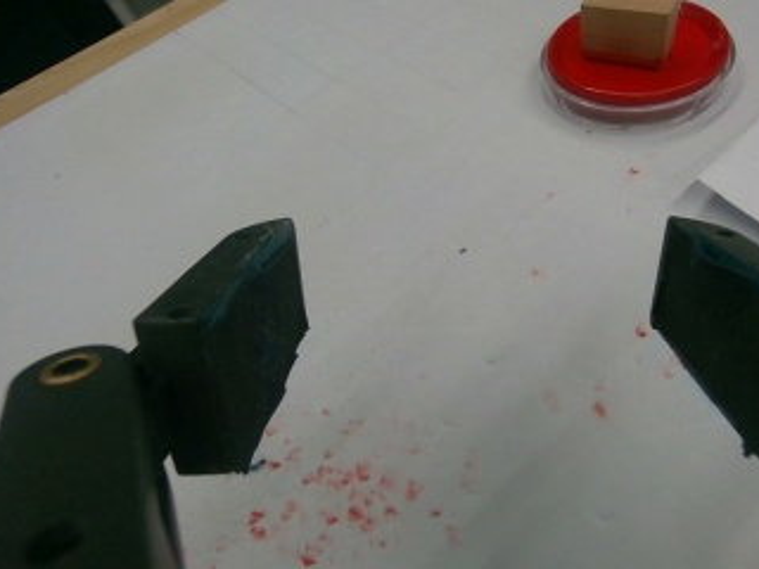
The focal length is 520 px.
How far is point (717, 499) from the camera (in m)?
0.132
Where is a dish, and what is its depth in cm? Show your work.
Location: (617, 81)
Edges: (544, 76), (733, 56)
Apparent size = √((733 - 544)² + (76 - 56)²) = 190 px
Real size ≈ 7.6 cm
Distance from the camera = focal length · real size / apparent size = 520 · 7.6 / 190 = 20.8 cm
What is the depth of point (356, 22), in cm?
30.3
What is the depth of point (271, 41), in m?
0.308
